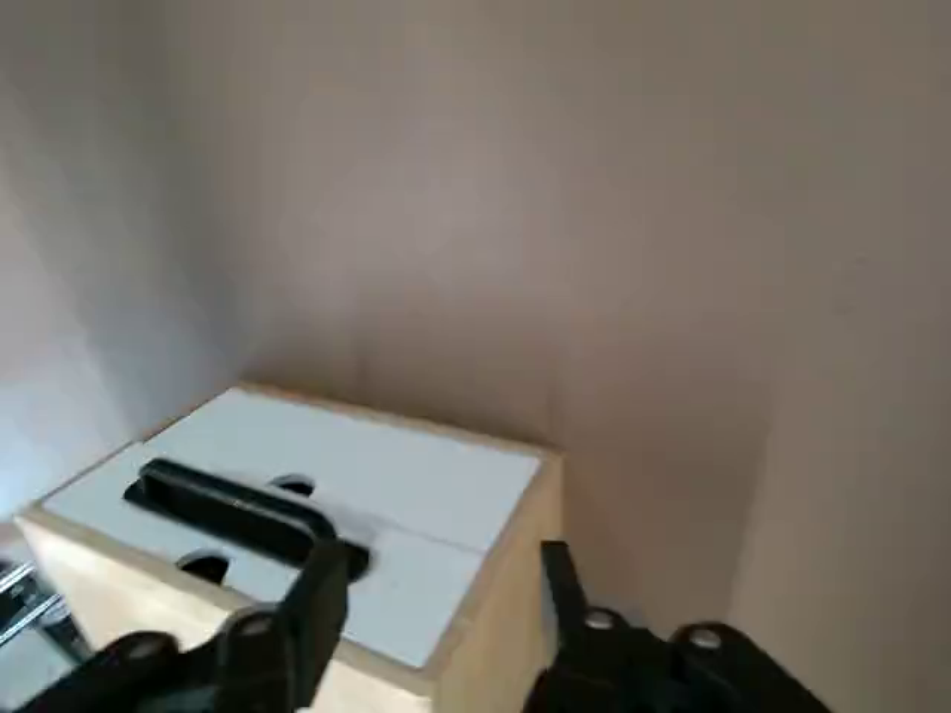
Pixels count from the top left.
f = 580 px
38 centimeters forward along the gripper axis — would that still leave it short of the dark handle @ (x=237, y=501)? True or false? false
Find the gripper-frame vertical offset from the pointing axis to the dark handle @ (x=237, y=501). Move 58 millimeters down.
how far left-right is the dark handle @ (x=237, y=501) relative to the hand Estimate: 143 millimeters to the left.
